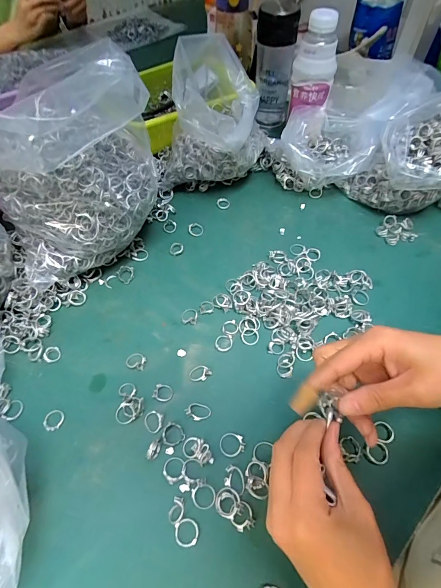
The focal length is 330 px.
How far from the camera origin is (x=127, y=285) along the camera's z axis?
452 millimetres

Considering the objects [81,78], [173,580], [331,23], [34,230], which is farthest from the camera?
[331,23]

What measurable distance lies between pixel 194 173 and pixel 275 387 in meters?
0.346

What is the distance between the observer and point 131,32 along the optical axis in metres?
0.895

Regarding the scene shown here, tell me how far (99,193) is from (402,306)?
39.2 centimetres

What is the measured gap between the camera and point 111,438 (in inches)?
13.54

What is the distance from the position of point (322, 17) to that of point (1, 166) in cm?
47.6

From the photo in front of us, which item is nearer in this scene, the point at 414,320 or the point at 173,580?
the point at 173,580

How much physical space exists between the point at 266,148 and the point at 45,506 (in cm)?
58.5

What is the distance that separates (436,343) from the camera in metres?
0.229

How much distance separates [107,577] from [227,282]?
1.070ft

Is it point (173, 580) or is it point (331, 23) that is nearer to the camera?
point (173, 580)

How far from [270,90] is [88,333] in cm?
55.0

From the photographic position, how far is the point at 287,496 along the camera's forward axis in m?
0.201

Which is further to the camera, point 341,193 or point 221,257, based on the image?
point 341,193

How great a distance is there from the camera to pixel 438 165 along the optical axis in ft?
1.528

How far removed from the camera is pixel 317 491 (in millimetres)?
199

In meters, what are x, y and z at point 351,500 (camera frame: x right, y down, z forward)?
(0.082, 0.130, 0.209)

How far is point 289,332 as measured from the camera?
1.324ft

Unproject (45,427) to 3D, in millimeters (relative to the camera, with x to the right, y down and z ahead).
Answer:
(-183, 139, 346)

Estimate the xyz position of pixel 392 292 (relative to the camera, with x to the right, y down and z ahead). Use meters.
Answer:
(0.227, -0.003, 0.439)

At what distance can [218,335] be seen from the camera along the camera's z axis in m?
0.407

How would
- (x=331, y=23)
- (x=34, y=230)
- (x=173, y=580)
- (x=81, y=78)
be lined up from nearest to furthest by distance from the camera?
1. (x=173, y=580)
2. (x=81, y=78)
3. (x=34, y=230)
4. (x=331, y=23)
